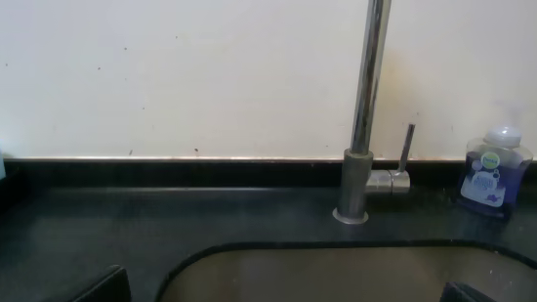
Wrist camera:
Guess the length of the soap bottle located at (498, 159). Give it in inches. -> roughly 4.8 in
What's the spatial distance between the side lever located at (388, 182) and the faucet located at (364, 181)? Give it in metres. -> roughly 0.038 m
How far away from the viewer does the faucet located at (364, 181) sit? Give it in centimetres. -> roughly 40.6 cm
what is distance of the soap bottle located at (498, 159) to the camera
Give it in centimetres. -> roughly 42.7 cm
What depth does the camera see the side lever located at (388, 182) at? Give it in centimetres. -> roughly 42.1 cm
